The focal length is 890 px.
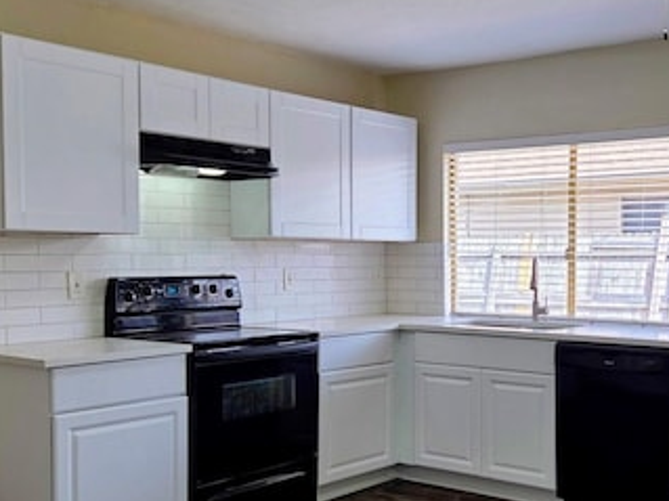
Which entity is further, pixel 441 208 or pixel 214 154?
pixel 441 208

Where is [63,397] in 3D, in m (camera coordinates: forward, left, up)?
(3.34, 0.98, -0.54)

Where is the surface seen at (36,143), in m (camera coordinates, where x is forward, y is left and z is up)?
(3.61, 1.13, 0.40)

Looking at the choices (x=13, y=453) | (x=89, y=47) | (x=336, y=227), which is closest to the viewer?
(x=13, y=453)

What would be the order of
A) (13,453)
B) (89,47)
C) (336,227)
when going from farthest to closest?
1. (336,227)
2. (89,47)
3. (13,453)

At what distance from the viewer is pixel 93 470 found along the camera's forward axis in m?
3.44

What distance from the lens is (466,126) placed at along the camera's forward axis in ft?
17.3

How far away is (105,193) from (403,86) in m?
2.38

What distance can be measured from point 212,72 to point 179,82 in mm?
549

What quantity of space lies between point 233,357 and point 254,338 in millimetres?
149

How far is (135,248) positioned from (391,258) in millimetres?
1877

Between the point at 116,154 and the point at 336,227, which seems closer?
the point at 116,154

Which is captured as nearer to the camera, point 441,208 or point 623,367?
point 623,367

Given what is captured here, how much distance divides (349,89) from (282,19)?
1145 mm

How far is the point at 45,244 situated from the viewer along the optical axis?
3.95m

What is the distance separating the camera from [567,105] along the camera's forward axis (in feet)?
15.8

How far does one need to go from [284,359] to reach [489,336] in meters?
1.06

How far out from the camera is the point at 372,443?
4630 mm

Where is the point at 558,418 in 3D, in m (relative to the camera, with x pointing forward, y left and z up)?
(4.13, -1.08, -0.80)

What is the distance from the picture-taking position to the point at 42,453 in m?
3.34

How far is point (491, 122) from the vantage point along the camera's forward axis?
517 centimetres

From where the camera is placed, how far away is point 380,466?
4682 millimetres

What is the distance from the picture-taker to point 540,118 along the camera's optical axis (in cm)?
495
